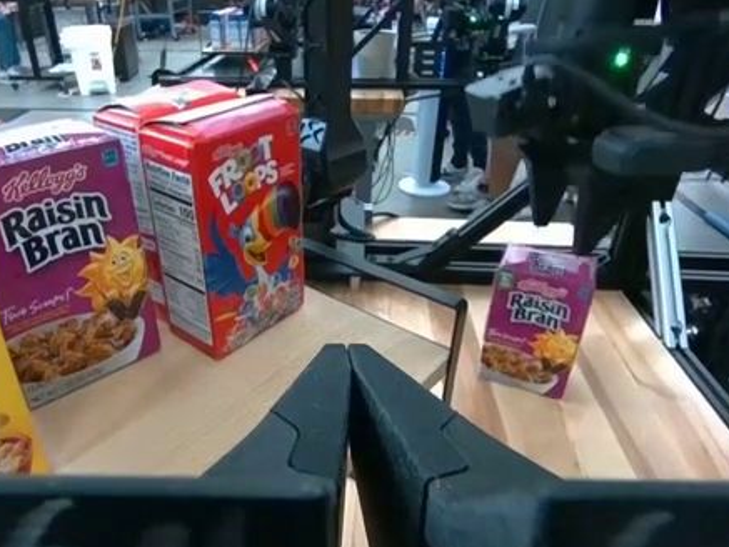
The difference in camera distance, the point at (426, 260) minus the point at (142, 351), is 379 mm.
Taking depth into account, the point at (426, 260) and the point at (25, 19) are 5599 mm apart.
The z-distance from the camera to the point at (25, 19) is 4626 mm.
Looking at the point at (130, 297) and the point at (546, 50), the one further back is the point at (546, 50).
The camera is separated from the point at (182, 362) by 282 mm.
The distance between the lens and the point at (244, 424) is 250 mm.
